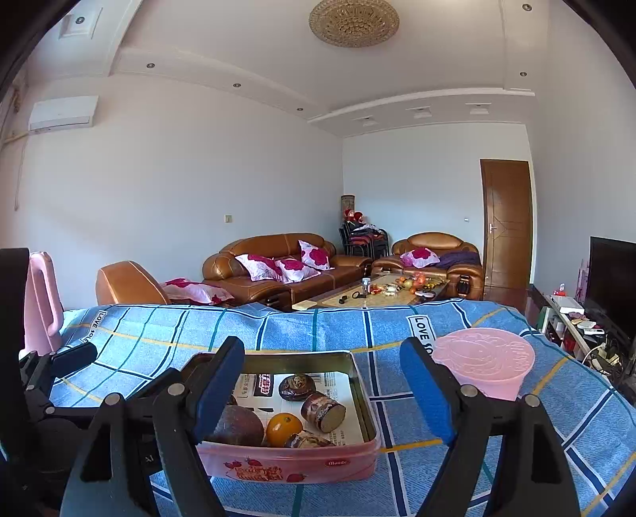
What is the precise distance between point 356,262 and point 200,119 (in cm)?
277.4

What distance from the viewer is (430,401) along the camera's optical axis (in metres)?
0.08

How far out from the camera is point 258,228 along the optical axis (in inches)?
119.76

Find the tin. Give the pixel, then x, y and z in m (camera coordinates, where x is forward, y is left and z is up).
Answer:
(294, 465), at (0.135, 0.019, -0.137)

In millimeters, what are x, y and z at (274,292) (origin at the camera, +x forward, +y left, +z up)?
(2096, 399, -158)

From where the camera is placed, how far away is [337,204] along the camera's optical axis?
4349 mm

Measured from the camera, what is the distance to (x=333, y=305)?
5.105ft

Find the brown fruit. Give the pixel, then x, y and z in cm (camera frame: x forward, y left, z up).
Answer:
[239,428], at (15.9, 6.5, -12.3)

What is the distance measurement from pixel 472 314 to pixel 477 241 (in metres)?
3.85

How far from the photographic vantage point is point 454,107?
2633 millimetres

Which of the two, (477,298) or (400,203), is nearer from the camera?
(477,298)

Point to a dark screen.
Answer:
(612,278)

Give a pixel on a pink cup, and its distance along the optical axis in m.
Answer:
[483,366], 0.158 m

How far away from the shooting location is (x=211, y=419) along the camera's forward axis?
2.75 inches

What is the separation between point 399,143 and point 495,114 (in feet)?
6.21

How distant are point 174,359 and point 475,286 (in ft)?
10.13

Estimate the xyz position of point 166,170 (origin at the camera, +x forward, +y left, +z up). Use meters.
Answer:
(1.980, 1.584, 1.068)

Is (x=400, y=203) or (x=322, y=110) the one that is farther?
(x=400, y=203)

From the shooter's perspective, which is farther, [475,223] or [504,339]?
[475,223]

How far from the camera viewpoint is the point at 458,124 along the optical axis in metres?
3.12

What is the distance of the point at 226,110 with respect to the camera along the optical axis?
94.10 inches
